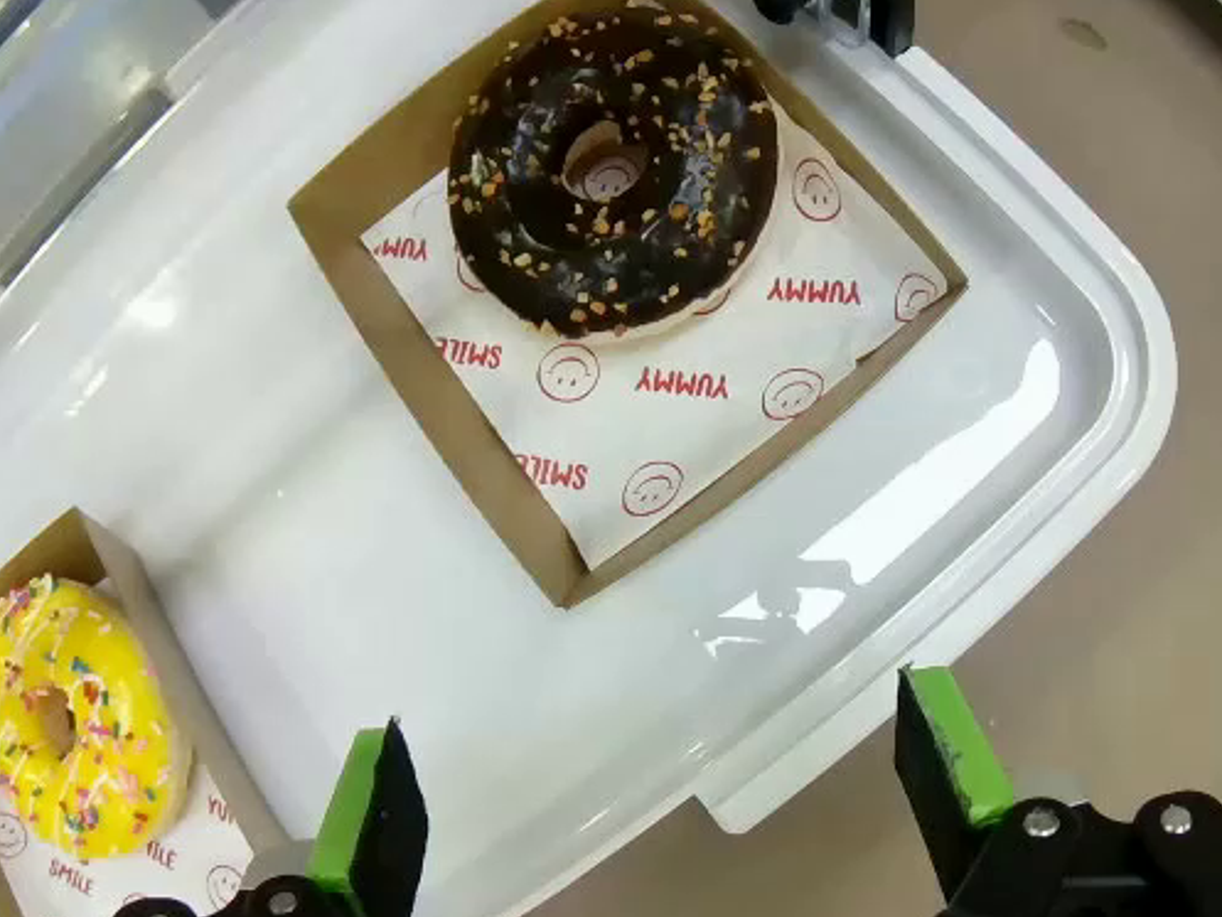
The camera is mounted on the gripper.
<question>Quick check: the cardboard box at pixel column 404, row 148 wider than 10 centimetres? (Y/N)</question>
<answer>Y</answer>
<question>How far back from the lens is the chocolate donut at pixel column 615, row 143 (centimeters)? Digits only.</question>
<answer>23.5</answer>
<question>how far between the chocolate donut at pixel column 615, row 143 and the yellow sprinkled donut at pixel column 92, row 758
Report lengths in centimeters. Digits only.</question>
<answer>23.8</answer>
<question>please estimate depth for the cardboard box at pixel column 404, row 148
Report lengths in centimeters. Digits only.</question>
<answer>24.9</answer>
